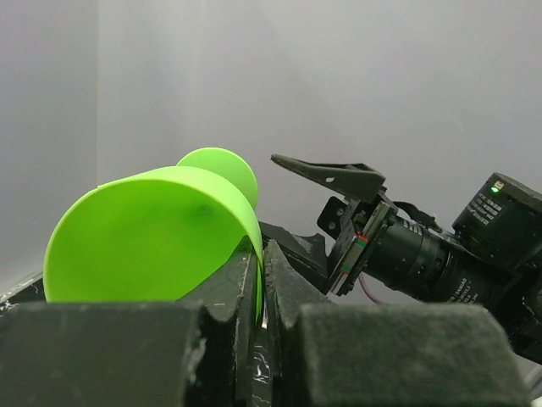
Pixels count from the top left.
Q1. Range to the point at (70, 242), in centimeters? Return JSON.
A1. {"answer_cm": 12.9}

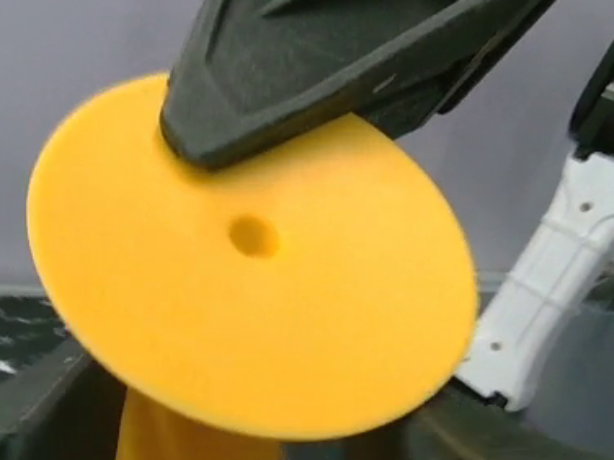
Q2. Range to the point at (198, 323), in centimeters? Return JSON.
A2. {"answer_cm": 8.8}

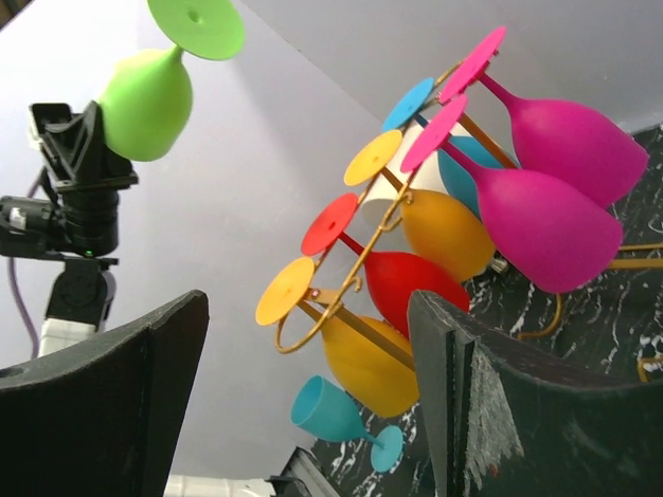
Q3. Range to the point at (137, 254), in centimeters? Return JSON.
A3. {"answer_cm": 80.9}

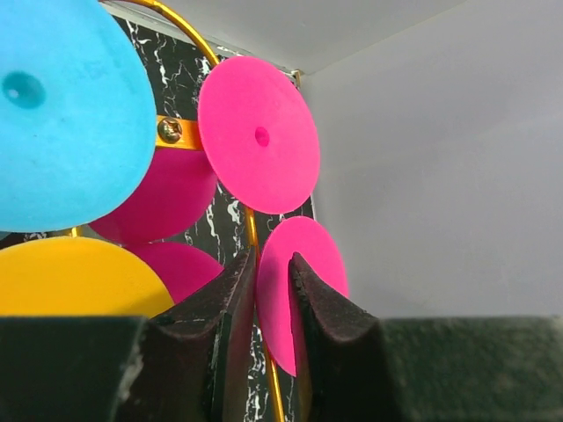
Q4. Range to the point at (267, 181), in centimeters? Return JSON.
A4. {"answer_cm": 15.7}

